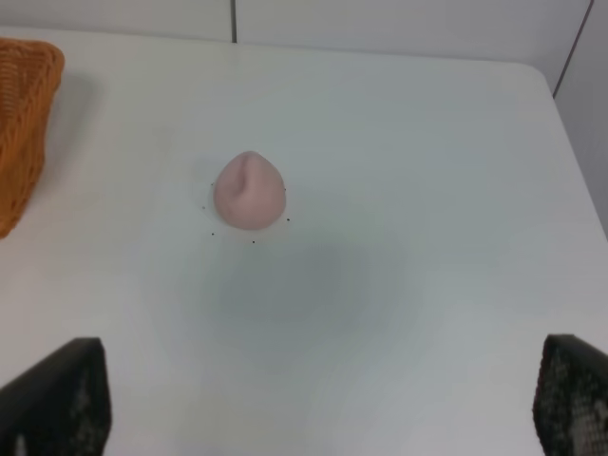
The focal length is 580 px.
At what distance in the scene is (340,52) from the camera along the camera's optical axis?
68.7cm

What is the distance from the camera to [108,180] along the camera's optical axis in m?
0.525

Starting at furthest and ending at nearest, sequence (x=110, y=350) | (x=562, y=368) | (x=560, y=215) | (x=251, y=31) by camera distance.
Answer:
(x=251, y=31)
(x=560, y=215)
(x=110, y=350)
(x=562, y=368)

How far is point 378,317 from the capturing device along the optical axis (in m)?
0.440

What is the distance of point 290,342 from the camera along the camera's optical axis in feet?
1.391

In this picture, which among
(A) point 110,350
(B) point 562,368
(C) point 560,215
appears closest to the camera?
(B) point 562,368

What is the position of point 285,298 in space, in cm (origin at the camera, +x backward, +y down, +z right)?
(-44.9, 5.4, -1.6)

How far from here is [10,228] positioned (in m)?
0.480

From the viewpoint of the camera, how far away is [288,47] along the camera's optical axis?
2.274ft

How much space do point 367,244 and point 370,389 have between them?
129mm

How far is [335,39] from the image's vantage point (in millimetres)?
698

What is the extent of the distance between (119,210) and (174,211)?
47 mm

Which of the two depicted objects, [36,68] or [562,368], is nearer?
[562,368]

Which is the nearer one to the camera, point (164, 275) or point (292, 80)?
point (164, 275)

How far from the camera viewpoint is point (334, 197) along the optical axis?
20.52 inches

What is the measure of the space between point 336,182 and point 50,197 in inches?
9.95

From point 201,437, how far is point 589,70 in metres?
0.589

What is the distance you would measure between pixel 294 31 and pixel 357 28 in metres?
0.075

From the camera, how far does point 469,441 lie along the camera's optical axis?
38.1cm

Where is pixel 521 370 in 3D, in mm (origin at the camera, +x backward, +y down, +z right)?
(-416, 101, 153)

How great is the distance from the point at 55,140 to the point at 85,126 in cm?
3.1

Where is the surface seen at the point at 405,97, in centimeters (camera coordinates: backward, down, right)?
(-63.1, -14.3, 10.8)

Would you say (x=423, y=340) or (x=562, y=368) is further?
(x=423, y=340)
